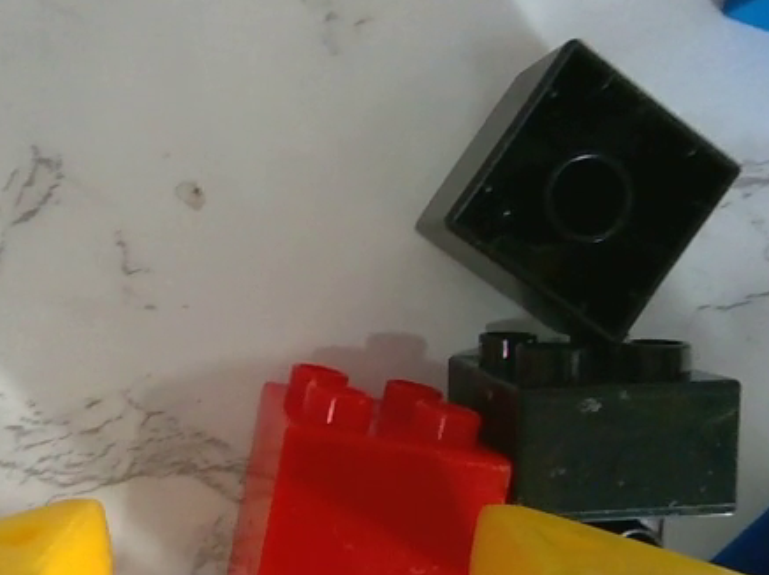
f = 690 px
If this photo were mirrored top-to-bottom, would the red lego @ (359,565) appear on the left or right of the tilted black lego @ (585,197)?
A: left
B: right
A
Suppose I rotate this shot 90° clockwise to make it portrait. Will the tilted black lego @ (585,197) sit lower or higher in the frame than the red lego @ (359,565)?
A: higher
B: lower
B
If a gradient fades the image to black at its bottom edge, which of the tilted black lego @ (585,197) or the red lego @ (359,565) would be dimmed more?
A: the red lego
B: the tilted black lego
A
